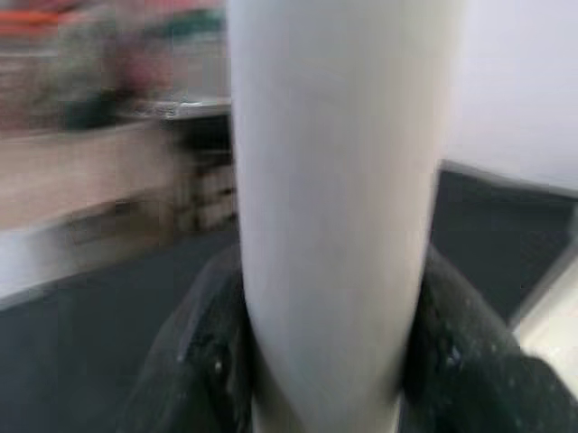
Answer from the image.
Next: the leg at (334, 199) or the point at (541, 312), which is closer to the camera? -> the leg at (334, 199)
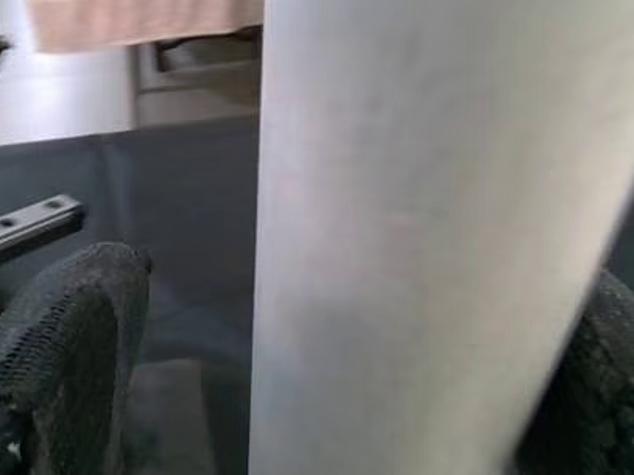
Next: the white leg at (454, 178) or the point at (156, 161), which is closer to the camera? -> the white leg at (454, 178)
